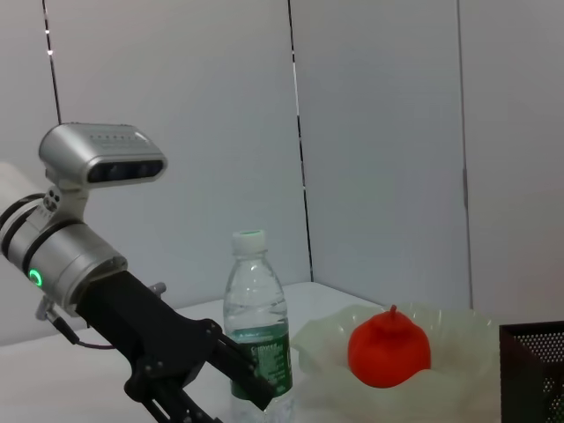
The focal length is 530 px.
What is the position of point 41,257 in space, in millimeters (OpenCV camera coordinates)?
(-188, 35, 413)

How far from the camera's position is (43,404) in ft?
1.907

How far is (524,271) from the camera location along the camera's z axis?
0.582 m

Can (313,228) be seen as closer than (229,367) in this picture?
No

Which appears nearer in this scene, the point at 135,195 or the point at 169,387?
the point at 169,387

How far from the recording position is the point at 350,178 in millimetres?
855

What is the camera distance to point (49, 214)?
1.372ft

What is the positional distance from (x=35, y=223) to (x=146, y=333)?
0.128 meters

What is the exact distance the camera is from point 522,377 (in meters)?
0.357

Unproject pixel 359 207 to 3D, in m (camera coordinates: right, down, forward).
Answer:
(0.114, -0.008, 0.842)

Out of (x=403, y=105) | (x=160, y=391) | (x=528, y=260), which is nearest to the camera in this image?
(x=160, y=391)

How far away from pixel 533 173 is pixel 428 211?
0.168 metres

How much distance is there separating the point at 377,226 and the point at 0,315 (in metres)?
0.575

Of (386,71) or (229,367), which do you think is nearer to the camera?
(229,367)

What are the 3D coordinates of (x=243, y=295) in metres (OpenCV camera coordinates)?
(-0.040, 0.076, 0.487)

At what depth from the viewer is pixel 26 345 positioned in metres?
0.785

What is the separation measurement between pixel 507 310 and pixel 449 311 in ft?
0.212

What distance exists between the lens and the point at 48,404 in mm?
580

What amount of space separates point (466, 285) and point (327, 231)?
322mm

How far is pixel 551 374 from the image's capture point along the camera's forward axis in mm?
326

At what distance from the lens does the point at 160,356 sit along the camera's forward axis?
0.377 m

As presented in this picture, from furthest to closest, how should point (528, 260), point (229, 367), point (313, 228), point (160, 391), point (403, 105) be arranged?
point (313, 228) → point (403, 105) → point (528, 260) → point (229, 367) → point (160, 391)

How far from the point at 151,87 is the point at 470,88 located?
49.6 centimetres
